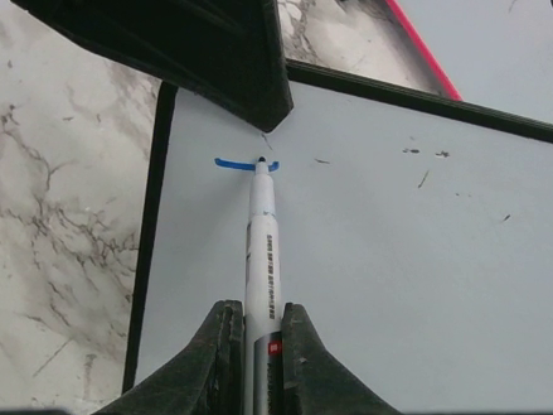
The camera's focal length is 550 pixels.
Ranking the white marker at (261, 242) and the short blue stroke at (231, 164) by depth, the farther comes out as the short blue stroke.
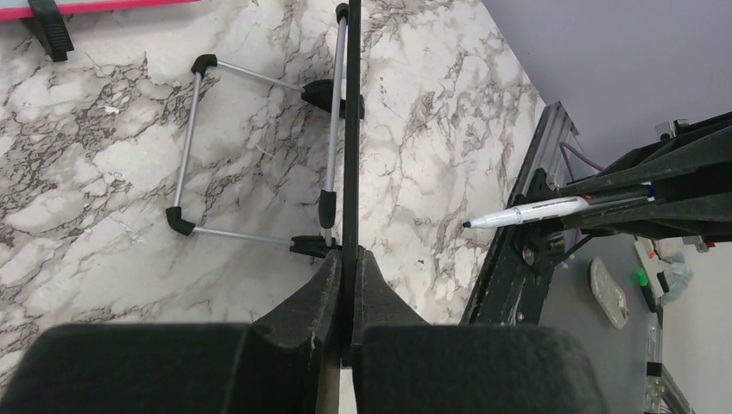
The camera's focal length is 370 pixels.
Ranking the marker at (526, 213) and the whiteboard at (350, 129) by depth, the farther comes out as the marker.
